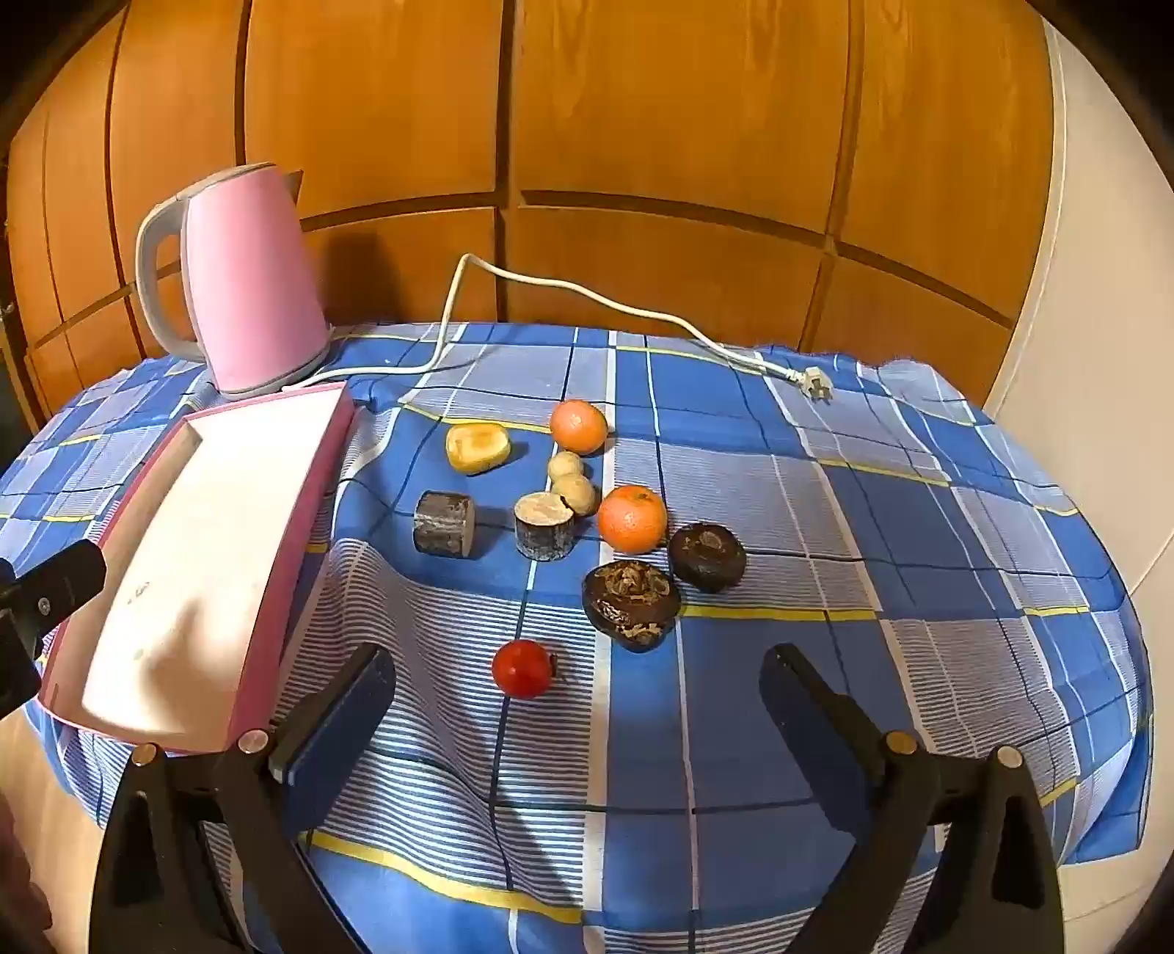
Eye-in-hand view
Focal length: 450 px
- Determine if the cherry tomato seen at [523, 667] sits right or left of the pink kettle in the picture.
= right
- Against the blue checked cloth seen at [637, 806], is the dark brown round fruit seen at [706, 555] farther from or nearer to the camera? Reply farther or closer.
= farther
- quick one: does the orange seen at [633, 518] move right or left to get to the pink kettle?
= left
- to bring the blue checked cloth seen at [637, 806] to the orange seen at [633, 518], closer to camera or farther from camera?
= farther
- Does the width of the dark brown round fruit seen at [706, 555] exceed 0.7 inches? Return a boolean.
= true
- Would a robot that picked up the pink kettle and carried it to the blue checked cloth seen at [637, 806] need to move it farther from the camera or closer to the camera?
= closer
